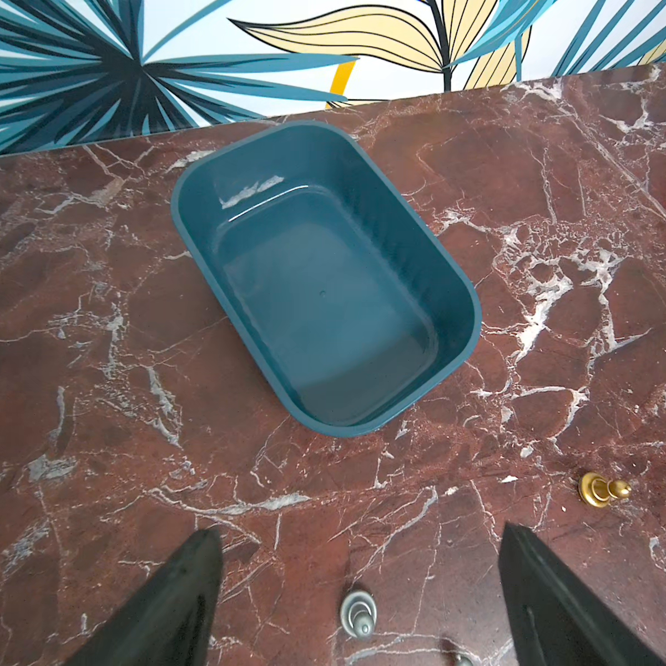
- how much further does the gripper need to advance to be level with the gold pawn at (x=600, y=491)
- 5.7 inches.
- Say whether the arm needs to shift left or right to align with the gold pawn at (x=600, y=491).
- Right.
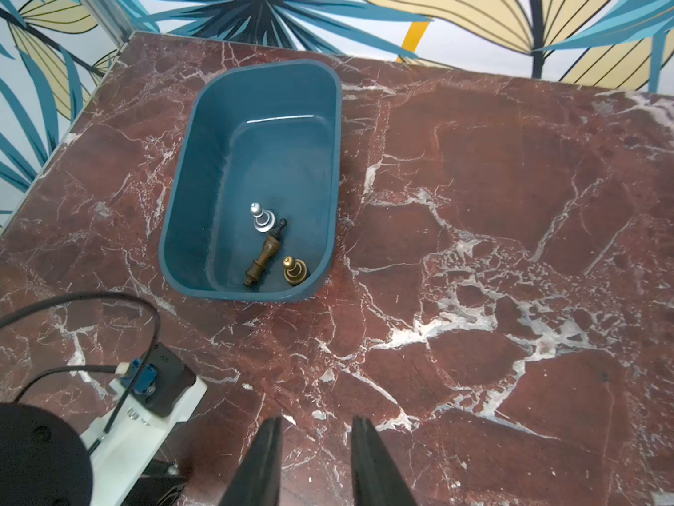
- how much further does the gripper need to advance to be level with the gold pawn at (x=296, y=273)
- 7.9 inches.
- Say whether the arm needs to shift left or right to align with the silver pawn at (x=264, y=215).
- Left.
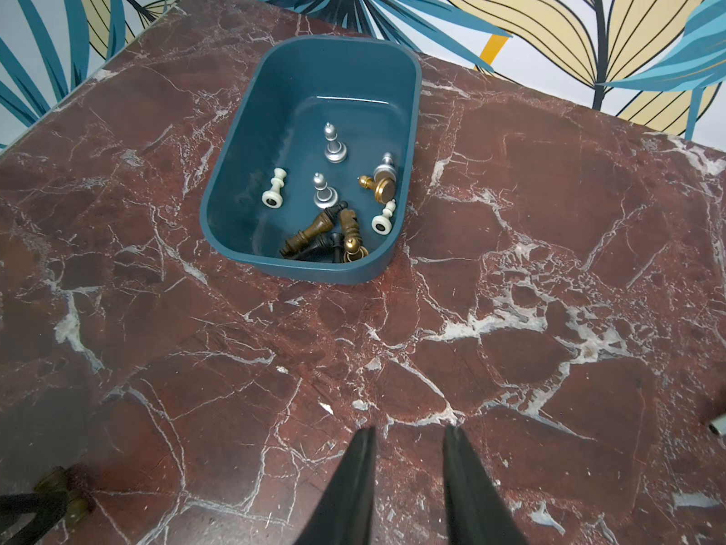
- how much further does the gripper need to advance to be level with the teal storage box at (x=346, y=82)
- 13.7 inches.
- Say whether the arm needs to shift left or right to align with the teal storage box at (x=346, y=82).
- Left.
